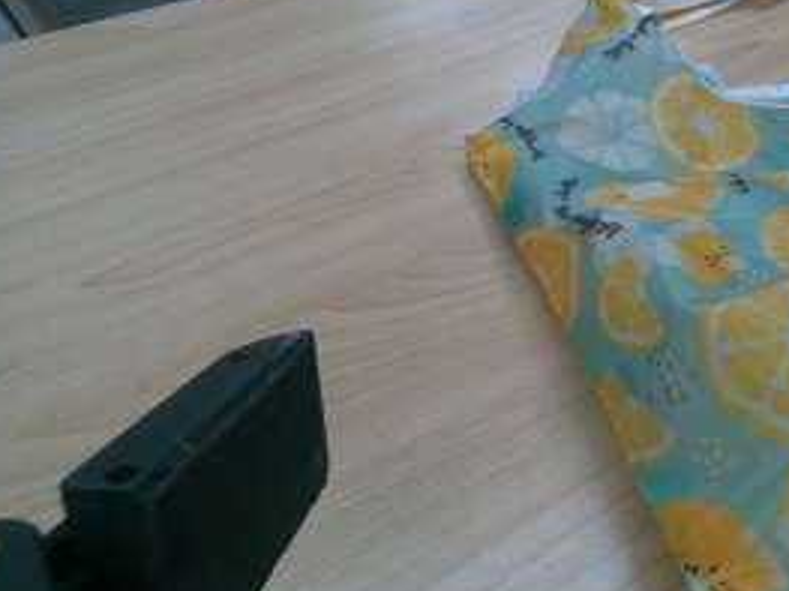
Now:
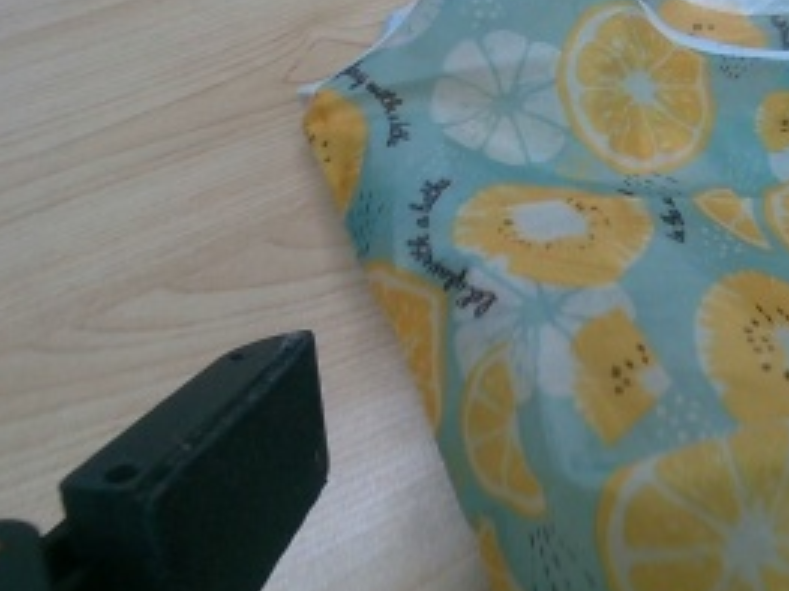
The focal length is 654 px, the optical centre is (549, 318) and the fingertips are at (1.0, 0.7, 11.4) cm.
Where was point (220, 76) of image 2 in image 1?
[359, 171]
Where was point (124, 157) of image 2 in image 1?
[292, 225]
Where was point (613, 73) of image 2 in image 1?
[684, 115]
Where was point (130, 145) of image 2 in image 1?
[296, 217]
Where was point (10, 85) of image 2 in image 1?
[210, 184]
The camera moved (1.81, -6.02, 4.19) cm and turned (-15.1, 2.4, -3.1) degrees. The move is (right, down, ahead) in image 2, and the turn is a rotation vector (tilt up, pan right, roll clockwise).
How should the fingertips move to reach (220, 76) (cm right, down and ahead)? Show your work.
Same point in image 1: (359, 171)
Lens distortion: small
Without the rotation = (359, 171) rotated by (15.1, -2.4, 3.1) degrees = (321, -43)
Disparity in y = -43 - 76 = -119 px
Pixels from centre = -43 - 318 = -361 px
Depth = (focal length * move down - pixels from centre * move ahead) / disparity = (654 * (-6.02) - (-361) * 4.19) / (-119) = (-3937.08 - (-1512.59)) / (-119) = -2424.49 / (-119) = 20.4 cm
Right of the camera = (x - centre x) * depth / focal length = (220 - 549) * 20.4 / 654 = -10.3 cm
Down from the camera = (y - centre y) * depth / focal length = (76 - 318) * 20.4 / 654 = -7.5 cm
Offset = (right, down, depth) - fingertips = (-10.3, -7.5, 20.4) - (1.0, 0.7, 11.4) = (-11.3, -8.2, 9.0) cm
Would closing now pinch that exact spot? no
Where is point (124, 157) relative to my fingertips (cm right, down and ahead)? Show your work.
Same point in image 1: (292, 225)
Lens distortion: small
Without the rotation = (292, 225) rotated by (15.1, -2.4, 3.1) degrees = (248, 18)
Disparity in y = 18 - 157 = -139 px
Pixels from centre = 18 - 318 = -300 px
Depth = (focal length * move down - pixels from centre * move ahead) / disparity = (654 * (-6.02) - (-300) * 4.19) / (-139) = (-3937.08 - (-1257)) / (-139) = -2680.08 / (-139) = 19.3 cm
Right of the camera ~ -12.7 cm
Down from the camera ~ -4.8 cm
Offset = (right, down, depth) - fingertips = (-12.7, -4.8, 19.3) - (1.0, 0.7, 11.4) = (-13.7, -5.5, 7.9) cm
Would closing now pinch that exact spot? no
